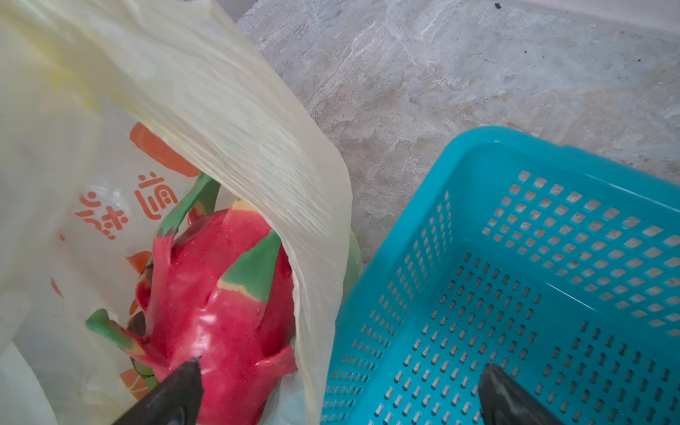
Q: What's the camera's distance to the surface at (624, 319)?
[A] 204mm [B] 381mm
A: A
Q: Please tell me the depth of the surface at (466, 353) as seen from the camera.
[A] 463mm [B] 229mm [C] 937mm [D] 113mm
A: B
Q: Which has the larger distance to the camera, the surface at (247, 93) or the surface at (552, 257)?
[A] the surface at (552, 257) [B] the surface at (247, 93)
A: A
Q: Is the surface at (269, 161) nearer to the camera than the surface at (613, 409), or the other way round?
[A] the surface at (613, 409) [B] the surface at (269, 161)
A: B
Q: Does the surface at (119, 43) sit beyond the 200mm mark from the camera?
[A] Yes [B] No
A: B
